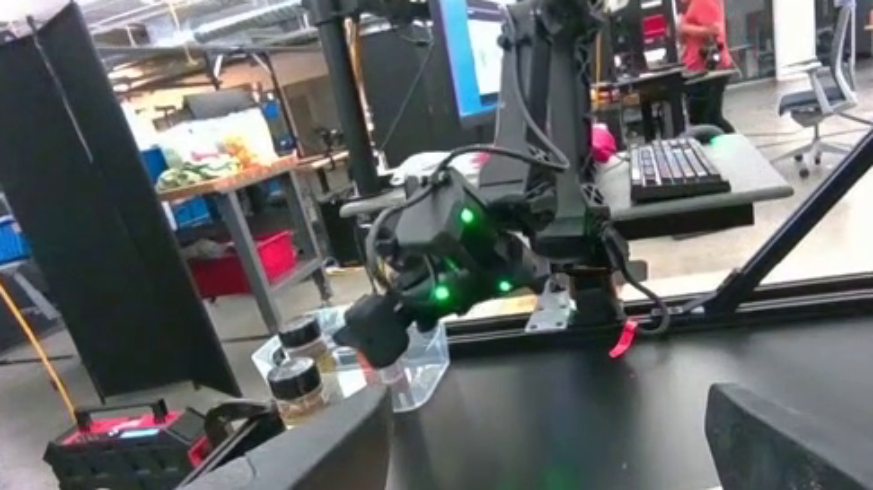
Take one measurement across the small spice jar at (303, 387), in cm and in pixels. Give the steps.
Real span ≈ 4.1 cm
Edge pixels: (275, 398), (321, 381)
Span in pixels = sqrt((321 - 275)^2 + (398 - 381)^2) = 49 px
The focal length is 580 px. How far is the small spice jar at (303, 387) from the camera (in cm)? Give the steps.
Depth = focal length * real span / span in pixels = 580 * 4.1 / 49 = 48.5 cm
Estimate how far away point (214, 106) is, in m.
3.275
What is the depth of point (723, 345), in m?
0.609
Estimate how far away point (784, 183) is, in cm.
93.7
